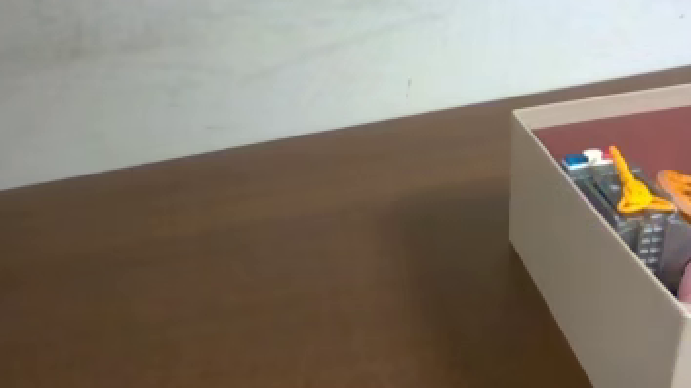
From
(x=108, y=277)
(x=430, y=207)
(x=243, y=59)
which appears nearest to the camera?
(x=108, y=277)

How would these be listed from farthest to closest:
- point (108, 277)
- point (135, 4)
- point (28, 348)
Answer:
point (135, 4) > point (108, 277) > point (28, 348)

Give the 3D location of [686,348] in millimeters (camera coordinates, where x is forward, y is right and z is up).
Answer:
(238, 120, -55)

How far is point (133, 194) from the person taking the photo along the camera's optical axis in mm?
569

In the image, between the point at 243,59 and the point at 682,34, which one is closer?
the point at 243,59

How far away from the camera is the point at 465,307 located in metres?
0.39

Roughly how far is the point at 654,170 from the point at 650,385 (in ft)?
0.61

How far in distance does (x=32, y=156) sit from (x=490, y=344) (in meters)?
0.48

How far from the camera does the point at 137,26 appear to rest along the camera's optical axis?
0.56m

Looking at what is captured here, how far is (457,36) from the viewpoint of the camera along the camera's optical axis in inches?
24.30

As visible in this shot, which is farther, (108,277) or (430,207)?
(430,207)

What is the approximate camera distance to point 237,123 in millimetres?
621

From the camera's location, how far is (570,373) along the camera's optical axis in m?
0.33

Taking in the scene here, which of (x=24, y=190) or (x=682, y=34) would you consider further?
(x=682, y=34)

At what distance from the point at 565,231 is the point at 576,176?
0.135 ft

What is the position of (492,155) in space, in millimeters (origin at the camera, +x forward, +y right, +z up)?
(551, 122, 32)

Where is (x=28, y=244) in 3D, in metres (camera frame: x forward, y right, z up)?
(0.508, -0.268, -0.043)

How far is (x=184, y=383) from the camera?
34.9 cm

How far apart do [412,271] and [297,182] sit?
0.17 m

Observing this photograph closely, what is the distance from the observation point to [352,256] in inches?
17.42

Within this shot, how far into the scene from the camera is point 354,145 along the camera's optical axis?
1.971 feet

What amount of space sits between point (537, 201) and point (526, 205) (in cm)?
2.2

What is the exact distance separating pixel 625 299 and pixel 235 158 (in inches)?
16.06
